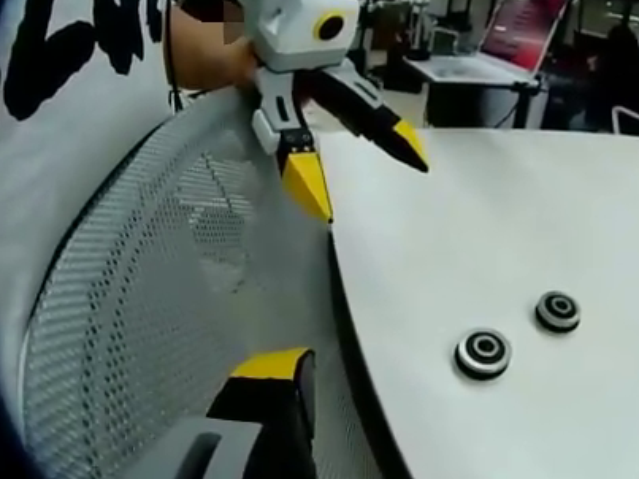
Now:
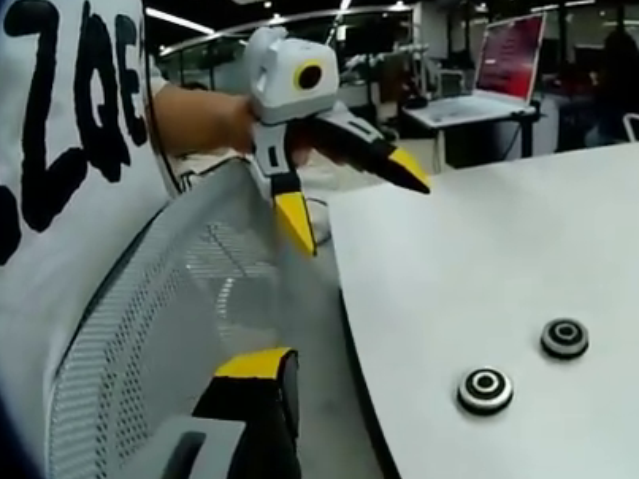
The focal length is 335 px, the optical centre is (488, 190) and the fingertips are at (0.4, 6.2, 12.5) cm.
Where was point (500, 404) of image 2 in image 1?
[498, 369]
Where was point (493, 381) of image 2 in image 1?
[494, 346]
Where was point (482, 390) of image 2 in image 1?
[482, 354]
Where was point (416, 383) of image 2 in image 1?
[410, 339]
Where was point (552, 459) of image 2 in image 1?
[545, 431]
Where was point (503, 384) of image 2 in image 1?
[502, 350]
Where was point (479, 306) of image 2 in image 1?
[474, 269]
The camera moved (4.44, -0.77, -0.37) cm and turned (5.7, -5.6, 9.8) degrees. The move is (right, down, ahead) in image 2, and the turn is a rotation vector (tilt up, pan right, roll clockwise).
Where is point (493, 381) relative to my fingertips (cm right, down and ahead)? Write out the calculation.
Match in image 1: (494, 346)
Lens distortion: large, but it has little effect on this depth
Without the rotation = (494, 346) rotated by (-5.7, 5.6, -9.8) degrees = (559, 384)
Disparity in x = 559 - 493 = 66 px
Pixels from centre = 559 - 488 = 71 px
Depth = (focal length * move right - pixels from centre * move ahead) / disparity = (335 * 4.44 - 71 * (-0.37)) / 66 = (1487.4 - (-26.27)) / 66 = 1513.67 / 66 = 22.9 cm
Right of the camera ≈ 0.4 cm
Down from the camera ≈ 14.7 cm
From the fingertips = (right, down, depth) - fingertips = (0.4, 14.7, 22.9) - (0.4, 6.2, 12.5) = (0.0, 8.5, 10.4) cm
Is that point where the fingertips would close? no
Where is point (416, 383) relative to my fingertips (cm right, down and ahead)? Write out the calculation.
Match in image 1: (410, 339)
Lens distortion: too large to triangulate
Depth ≈ 24.1 cm
Right of the camera ≈ -6.0 cm
Down from the camera ≈ 15.9 cm
From the fingertips = (right, down, depth) - fingertips = (-6.0, 15.9, 24.1) - (0.4, 6.2, 12.5) = (-6.4, 9.7, 11.6) cm
Is that point where the fingertips would close? no
